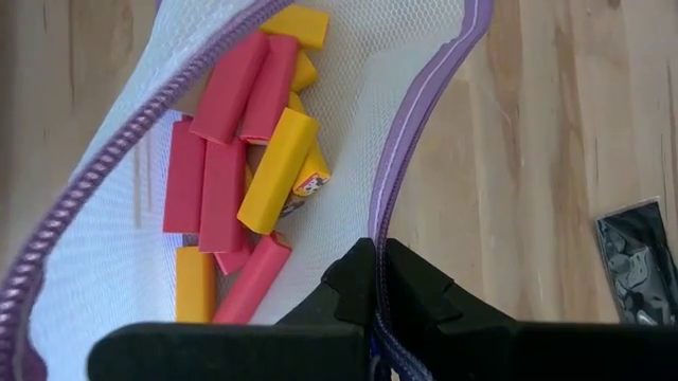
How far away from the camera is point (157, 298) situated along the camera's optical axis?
248mm

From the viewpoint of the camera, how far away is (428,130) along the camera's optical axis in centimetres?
26.8

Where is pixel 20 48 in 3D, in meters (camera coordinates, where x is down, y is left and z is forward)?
(-0.109, 0.239, 0.254)

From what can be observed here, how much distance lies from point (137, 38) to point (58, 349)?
234 mm

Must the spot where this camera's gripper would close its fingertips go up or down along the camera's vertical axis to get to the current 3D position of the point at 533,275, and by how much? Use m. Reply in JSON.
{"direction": "down", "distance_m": 0.045}

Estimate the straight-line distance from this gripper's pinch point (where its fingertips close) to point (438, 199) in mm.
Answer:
169

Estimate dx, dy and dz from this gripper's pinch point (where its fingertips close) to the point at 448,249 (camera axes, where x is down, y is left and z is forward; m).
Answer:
(0.024, -0.072, 0.154)

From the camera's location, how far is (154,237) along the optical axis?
25.2 cm

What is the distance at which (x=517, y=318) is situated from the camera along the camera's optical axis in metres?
0.262

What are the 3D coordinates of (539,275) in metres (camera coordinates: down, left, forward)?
(0.064, -0.155, 0.266)

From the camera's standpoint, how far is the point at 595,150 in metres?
0.274

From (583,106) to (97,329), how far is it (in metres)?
0.410

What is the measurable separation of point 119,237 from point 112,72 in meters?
0.125

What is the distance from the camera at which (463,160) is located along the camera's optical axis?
268mm

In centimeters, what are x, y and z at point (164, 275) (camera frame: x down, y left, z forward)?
(6.0, 12.9, 24.9)

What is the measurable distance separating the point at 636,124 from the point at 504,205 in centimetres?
13.1

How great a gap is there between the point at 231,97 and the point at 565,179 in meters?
0.261

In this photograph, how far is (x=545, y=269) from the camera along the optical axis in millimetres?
266

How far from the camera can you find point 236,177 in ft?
0.774

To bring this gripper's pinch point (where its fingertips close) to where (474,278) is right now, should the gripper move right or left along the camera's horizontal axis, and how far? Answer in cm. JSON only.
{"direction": "right", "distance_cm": 9.2}

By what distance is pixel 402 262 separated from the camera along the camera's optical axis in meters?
0.084

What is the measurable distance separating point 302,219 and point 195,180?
8.1 cm
